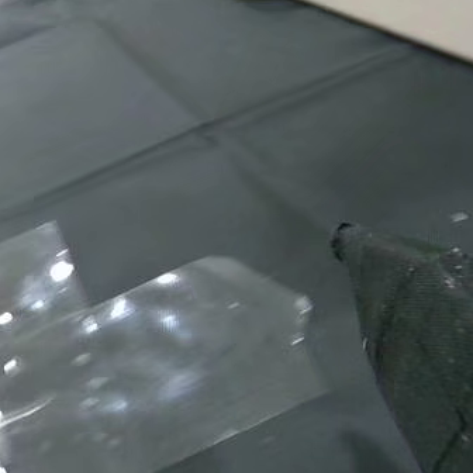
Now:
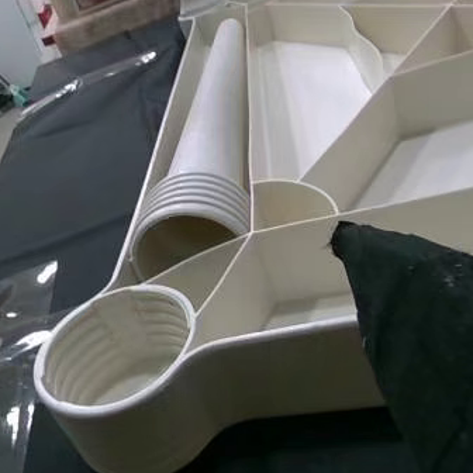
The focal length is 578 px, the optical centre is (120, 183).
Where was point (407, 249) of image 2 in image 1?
on the gripper
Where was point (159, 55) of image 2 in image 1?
out of view
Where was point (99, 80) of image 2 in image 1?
out of view
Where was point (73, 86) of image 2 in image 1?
out of view
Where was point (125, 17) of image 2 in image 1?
out of view
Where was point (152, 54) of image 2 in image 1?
out of view
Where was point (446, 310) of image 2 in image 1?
on the gripper
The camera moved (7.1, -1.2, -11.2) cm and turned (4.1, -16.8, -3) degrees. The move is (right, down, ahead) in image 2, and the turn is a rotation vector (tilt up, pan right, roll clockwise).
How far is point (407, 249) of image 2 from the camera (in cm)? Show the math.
Same point in image 1: it moves with the camera, so can't triangulate
Estimated depth: about 8.4 cm
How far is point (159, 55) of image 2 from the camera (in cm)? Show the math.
Same point in image 1: out of view, so can't triangulate
Estimated depth: about 60.3 cm
